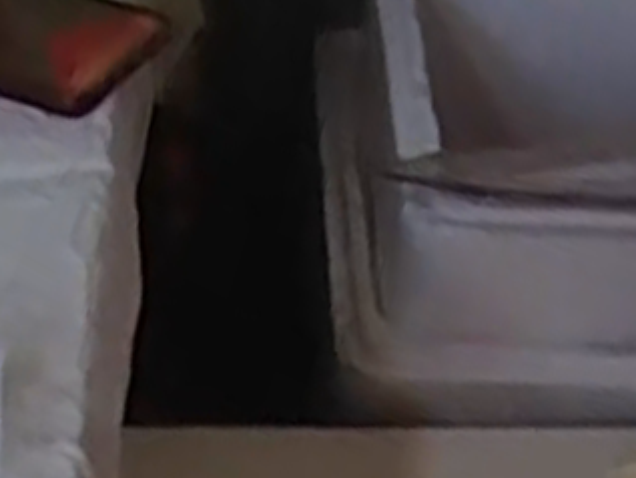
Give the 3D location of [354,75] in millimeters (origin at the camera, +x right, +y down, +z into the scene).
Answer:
(22, -99, 953)

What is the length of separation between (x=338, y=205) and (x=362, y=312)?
0.08m

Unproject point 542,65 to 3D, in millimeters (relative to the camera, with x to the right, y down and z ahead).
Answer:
(149, -115, 1039)

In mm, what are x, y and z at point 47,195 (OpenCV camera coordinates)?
(-100, -16, 589)

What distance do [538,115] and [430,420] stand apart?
277mm

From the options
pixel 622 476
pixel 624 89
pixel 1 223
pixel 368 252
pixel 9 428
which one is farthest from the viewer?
pixel 624 89

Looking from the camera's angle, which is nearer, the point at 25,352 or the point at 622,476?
the point at 25,352

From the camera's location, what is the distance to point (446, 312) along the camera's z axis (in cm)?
83.6

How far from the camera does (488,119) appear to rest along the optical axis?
1047 millimetres

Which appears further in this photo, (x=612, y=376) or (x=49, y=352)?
(x=612, y=376)

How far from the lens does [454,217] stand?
808 mm

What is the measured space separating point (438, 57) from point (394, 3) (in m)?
0.08

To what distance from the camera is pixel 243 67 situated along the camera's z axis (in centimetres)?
110.8

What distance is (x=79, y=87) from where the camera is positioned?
2.069 ft

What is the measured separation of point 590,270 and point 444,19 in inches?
9.77

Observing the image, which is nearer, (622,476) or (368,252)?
(622,476)

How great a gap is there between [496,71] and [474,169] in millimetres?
236

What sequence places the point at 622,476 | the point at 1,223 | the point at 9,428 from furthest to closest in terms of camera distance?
1. the point at 622,476
2. the point at 1,223
3. the point at 9,428

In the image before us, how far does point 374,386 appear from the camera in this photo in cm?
84.2

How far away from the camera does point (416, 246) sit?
81.9cm

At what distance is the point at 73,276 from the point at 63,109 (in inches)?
3.91

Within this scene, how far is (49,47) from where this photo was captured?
0.65m

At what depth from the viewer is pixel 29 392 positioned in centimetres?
51.1
